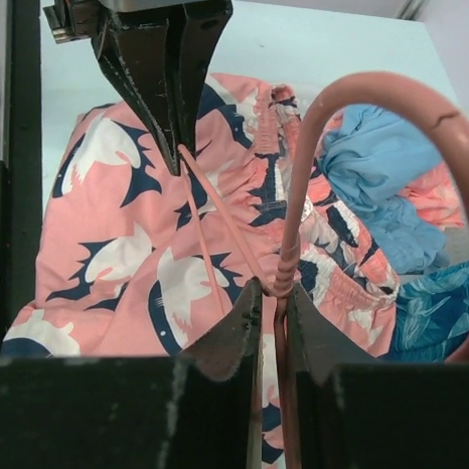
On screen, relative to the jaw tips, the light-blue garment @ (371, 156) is higher.
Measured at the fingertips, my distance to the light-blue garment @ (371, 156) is 33.2 centimetres.
